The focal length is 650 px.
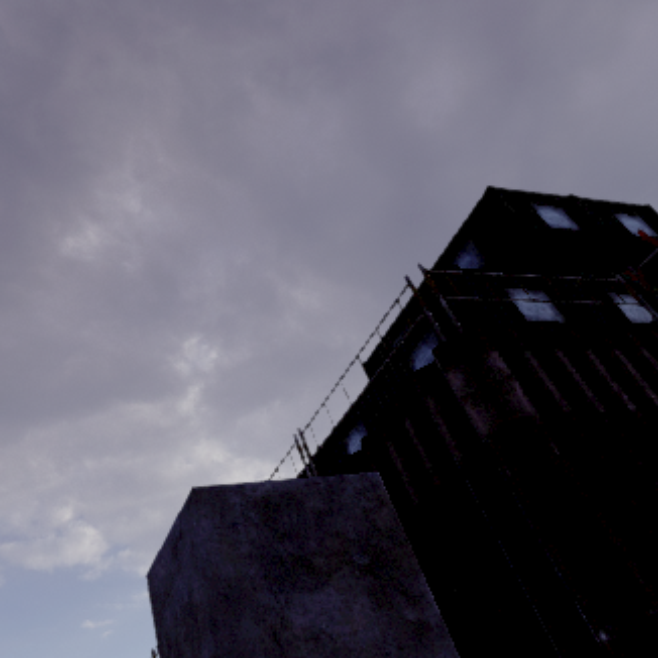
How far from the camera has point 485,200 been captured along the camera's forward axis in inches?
567

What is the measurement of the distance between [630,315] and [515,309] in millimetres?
2699

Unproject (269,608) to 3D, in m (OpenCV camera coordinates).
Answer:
(-0.16, 0.68, 1.63)

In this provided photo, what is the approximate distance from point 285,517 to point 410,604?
1.28 ft

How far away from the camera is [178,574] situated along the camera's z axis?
1843mm

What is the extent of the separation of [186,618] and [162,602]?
233mm

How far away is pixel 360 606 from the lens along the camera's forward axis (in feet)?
5.71

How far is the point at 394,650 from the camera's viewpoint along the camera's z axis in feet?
5.59

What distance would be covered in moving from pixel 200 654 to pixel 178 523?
34 cm

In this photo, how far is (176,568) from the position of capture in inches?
73.2

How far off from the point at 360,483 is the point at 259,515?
362mm

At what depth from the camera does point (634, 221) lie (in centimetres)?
1596

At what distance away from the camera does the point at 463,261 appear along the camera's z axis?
14.9 metres

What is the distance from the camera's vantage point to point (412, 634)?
1.76 metres

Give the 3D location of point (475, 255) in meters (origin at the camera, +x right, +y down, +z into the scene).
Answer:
(3.03, -1.64, 14.62)

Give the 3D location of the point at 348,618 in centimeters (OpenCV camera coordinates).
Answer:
(4, 73, 170)

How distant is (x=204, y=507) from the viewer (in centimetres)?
173

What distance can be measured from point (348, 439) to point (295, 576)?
12628 mm
